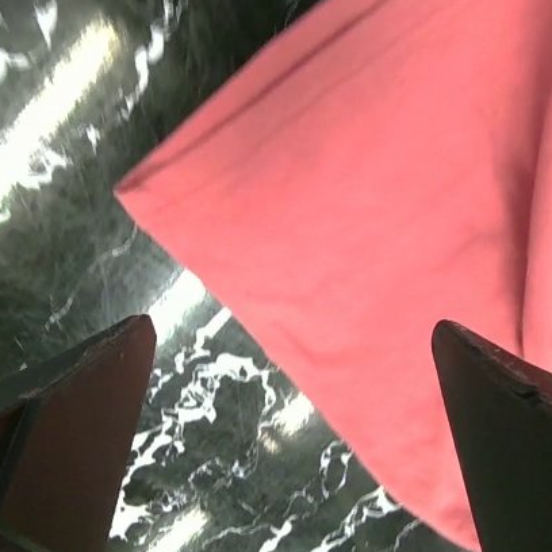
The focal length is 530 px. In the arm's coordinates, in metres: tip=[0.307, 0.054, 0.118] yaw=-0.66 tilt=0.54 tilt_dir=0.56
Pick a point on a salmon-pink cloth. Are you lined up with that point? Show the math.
Salmon-pink cloth: pixel (413, 163)
Spot straight below the gripper: (251, 229)
Gap right in the picture ≈ 0.076 m
Gap up in the picture ≈ 0.028 m
Picture right, in the arm's axes = (cos(yaw), sin(yaw)) = (cos(-0.66), sin(-0.66)) = (0.790, -0.613)
Picture up, in the arm's axes = (-sin(yaw), cos(yaw)) = (0.613, 0.790)
Move = gap right × picture right + gap up × picture up = 0.076 × (0.790, -0.613) + 0.028 × (0.613, 0.790) = (0.077, -0.024) m
Goal = tip + move = (0.307, 0.054) + (0.077, -0.024) = (0.384, 0.030) m
Distance to move = √(0.077² + (-0.024)²) = 0.081 m
Lined up (within 0.02 m)? 0.081 ≥ 0.02, so no
